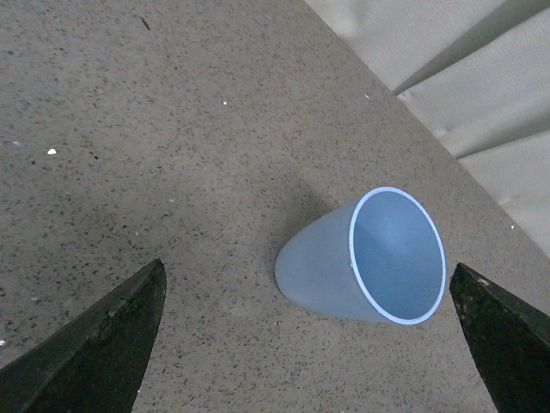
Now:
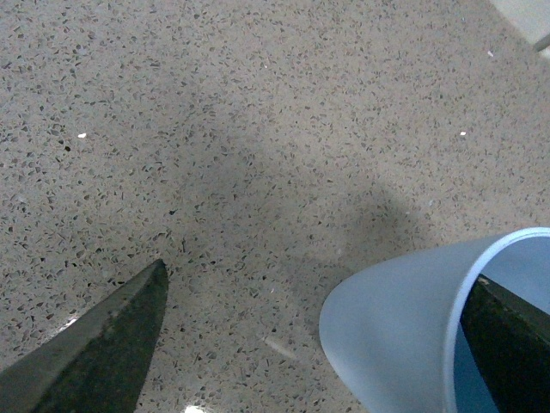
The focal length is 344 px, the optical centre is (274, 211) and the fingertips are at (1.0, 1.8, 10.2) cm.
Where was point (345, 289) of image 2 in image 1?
[288, 248]
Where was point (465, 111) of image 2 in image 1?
[354, 133]
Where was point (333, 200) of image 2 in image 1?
[276, 191]
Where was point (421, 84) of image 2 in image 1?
[325, 116]
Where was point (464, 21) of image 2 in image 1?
[349, 74]
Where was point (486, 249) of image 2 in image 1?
[360, 201]
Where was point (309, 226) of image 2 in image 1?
[262, 208]
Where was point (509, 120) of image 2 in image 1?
[381, 140]
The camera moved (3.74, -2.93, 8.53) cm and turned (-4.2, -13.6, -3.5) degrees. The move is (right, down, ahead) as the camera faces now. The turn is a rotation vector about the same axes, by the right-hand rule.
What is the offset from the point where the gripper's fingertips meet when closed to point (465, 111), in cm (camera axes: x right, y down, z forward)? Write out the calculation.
Same point in image 1: (354, 133)
Lens distortion: small
Without the rotation = (354, 133) rotated by (4.2, 13.6, 3.5) degrees = (456, 106)
Shift in x = 456 - 465 = -9 px, too small to triangulate
Estimated depth ~ 24.1 cm
Right of the camera ~ 13.5 cm
Down from the camera ~ -7.1 cm
From the fingertips = (right, down, depth) - fingertips = (13.5, -7.1, 24.1) - (1.0, 1.8, 10.2) = (12.5, -8.9, 13.9) cm
Would the fingertips close on that exact spot? no
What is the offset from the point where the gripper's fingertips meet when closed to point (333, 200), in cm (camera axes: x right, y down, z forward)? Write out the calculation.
Same point in image 1: (276, 191)
Lens distortion: small
Without the rotation = (276, 191) rotated by (4.2, 13.6, 3.5) degrees = (362, 167)
Shift in y = 167 - 200 = -33 px
Pixels from centre = 167 - 211 = -44 px
Depth = (focal length * move down - pixels from centre * move ahead) / shift = (344 * (-2.93) - (-44) * 8.53) / (-33) = (-1007.92 - (-375.32)) / (-33) = -632.6 / (-33) = 19.2 cm
Right of the camera = (x - centre x) * depth / focal length = (333 - 274) * 19.2 / 344 = 3.3 cm
Down from the camera = (y - centre y) * depth / focal length = (200 - 211) * 19.2 / 344 = -0.6 cm
From the fingertips = (right, down, depth) - fingertips = (3.3, -0.6, 19.2) - (1.0, 1.8, 10.2) = (2.3, -2.4, 9.0) cm
Would the fingertips close on that exact spot? no
